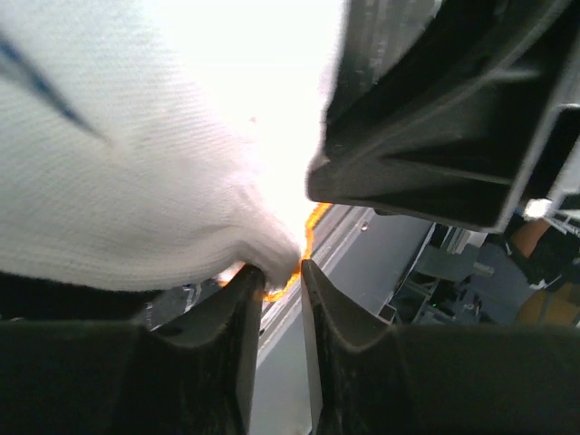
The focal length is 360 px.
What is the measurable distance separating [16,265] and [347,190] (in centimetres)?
11.9

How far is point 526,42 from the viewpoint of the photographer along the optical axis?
10.4 centimetres

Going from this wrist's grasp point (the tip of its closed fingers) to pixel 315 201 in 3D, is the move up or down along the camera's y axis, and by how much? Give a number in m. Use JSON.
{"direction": "up", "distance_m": 0.027}

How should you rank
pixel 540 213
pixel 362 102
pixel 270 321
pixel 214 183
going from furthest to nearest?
pixel 270 321 > pixel 362 102 > pixel 540 213 > pixel 214 183

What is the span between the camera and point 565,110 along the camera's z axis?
0.121m

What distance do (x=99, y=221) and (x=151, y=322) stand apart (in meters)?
0.063

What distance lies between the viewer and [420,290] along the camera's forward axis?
3249 millimetres

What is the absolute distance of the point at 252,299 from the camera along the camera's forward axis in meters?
0.106

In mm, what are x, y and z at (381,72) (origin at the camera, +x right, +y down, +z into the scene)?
(60, -90, 216)

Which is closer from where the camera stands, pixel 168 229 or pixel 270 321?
pixel 168 229

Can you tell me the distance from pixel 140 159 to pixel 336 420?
7.4 cm

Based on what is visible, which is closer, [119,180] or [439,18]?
[119,180]

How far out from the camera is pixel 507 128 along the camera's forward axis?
5.07 inches

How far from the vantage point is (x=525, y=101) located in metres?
0.120

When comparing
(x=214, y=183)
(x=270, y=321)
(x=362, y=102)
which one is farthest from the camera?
(x=270, y=321)

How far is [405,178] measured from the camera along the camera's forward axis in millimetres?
150

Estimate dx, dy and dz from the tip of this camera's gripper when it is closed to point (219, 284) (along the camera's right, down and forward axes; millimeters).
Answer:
(-28, 10, 12)

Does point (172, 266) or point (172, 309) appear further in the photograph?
point (172, 309)

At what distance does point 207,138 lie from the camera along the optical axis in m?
0.102

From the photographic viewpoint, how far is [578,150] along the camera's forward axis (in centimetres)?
12.4

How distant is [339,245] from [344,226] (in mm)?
18

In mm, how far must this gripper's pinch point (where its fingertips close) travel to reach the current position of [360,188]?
48

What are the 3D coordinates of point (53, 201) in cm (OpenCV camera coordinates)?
(-5.2, -0.4, 7.9)

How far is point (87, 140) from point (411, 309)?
133.96 inches

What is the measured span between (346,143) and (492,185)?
61mm

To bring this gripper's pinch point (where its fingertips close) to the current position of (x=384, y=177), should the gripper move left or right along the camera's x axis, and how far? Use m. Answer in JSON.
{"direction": "right", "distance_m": 0.044}

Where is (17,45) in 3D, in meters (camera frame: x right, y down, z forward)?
(-0.050, -0.033, 0.066)
